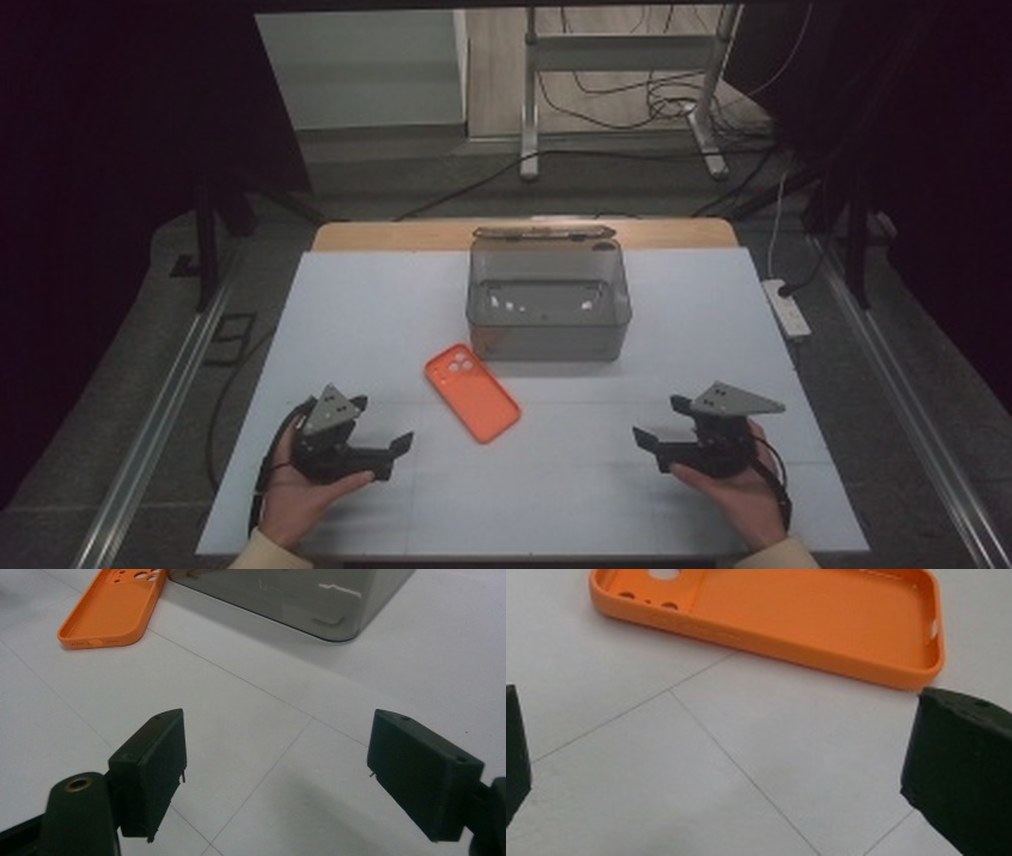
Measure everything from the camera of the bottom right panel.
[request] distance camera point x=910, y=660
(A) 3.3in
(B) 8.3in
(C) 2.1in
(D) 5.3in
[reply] B
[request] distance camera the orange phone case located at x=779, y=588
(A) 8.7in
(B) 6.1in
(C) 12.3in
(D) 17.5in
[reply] A
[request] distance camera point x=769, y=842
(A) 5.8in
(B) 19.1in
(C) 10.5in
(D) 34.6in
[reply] A
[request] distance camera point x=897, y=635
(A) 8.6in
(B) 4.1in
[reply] A
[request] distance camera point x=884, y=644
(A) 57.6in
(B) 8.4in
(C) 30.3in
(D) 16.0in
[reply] B
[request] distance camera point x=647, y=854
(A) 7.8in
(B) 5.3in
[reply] B
